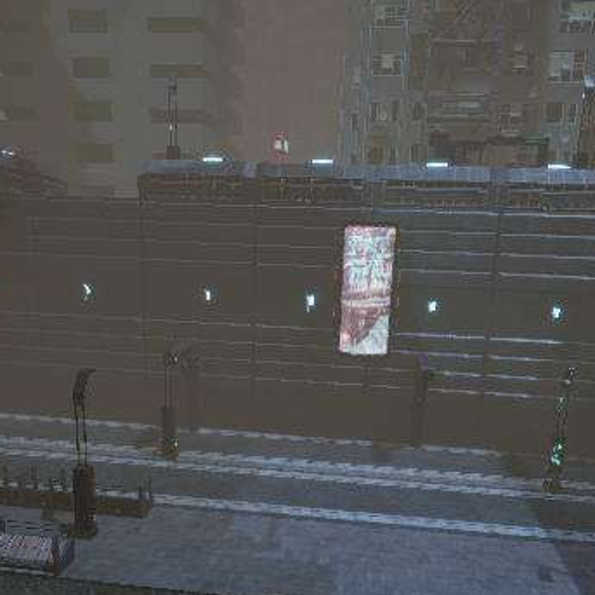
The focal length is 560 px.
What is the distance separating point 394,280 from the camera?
2763 centimetres

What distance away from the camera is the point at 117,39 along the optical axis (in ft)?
145

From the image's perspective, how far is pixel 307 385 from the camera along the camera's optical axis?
1144 inches

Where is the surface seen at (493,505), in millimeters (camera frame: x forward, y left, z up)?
(21229, -7981, -8494)

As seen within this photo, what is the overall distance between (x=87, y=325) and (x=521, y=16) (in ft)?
113

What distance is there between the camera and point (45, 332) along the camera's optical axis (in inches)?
1226

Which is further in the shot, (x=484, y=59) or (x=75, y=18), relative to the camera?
(x=75, y=18)

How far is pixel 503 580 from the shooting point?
52.2 feet

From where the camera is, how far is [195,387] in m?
29.7

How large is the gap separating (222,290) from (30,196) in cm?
1129

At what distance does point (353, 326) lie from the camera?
28922 millimetres

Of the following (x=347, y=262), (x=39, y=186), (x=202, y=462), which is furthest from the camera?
(x=39, y=186)

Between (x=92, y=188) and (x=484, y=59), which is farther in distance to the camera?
(x=92, y=188)

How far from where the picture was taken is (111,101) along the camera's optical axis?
44672 mm

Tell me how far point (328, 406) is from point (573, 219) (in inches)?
591

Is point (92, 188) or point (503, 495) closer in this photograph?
point (503, 495)

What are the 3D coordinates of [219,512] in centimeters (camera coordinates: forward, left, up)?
(2012, 294, -820)

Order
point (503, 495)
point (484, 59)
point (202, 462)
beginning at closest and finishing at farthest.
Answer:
point (503, 495), point (202, 462), point (484, 59)

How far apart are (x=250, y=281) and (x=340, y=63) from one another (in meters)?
52.0

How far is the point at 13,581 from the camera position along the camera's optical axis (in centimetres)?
1584

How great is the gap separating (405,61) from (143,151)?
2000 centimetres

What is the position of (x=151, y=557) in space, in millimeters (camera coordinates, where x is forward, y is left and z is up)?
(16880, 4663, -8375)

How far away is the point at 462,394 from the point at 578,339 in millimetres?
6301
